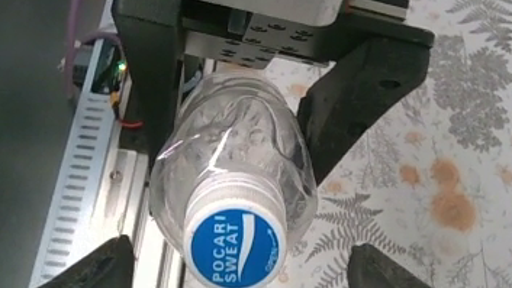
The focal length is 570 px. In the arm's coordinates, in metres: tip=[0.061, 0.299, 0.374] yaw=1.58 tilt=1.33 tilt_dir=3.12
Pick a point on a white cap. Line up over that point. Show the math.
White cap: at (235, 212)
Where the gripper would land: (236, 267)
Error right in the image ≈ -0.001 m
Error up in the image ≈ 0.012 m
Image right, in the arm's axes = (cos(yaw), sin(yaw)) = (cos(1.58), sin(1.58)) = (-0.009, 1.000)
Image up, in the arm's axes = (-sin(yaw), cos(yaw)) = (-1.000, -0.009)
Move = error right × image right + error up × image up = -0.001 × (-0.009, 1.000) + 0.012 × (-1.000, -0.009) = (-0.012, -0.001) m
Target = tip + move = (0.061, 0.299) + (-0.012, -0.001) = (0.049, 0.298) m
Distance to move = √((-0.012)² + (-0.001)²) = 0.012 m
Lined up to begin with (within 0.02 m)? 0.012 < 0.02, so yes
